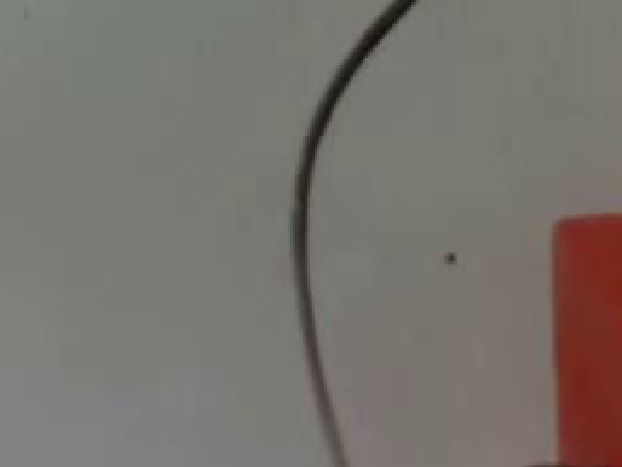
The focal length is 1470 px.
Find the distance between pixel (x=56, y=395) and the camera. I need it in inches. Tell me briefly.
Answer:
The distance from the camera to pixel (x=56, y=395) is 5.8 inches.
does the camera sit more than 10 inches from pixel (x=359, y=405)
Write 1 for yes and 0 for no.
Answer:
0
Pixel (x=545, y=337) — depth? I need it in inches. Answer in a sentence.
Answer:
Relative to the camera, pixel (x=545, y=337) sits at a depth of 5.7 inches.
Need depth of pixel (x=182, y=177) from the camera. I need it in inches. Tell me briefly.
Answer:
The photo places pixel (x=182, y=177) at a depth of 5.7 inches.
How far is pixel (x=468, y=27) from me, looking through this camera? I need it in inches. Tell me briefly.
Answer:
Pixel (x=468, y=27) has a depth from the camera of 5.6 inches.
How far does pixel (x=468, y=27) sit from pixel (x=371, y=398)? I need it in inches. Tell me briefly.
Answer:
Pixel (x=371, y=398) and pixel (x=468, y=27) are 1.5 inches apart.
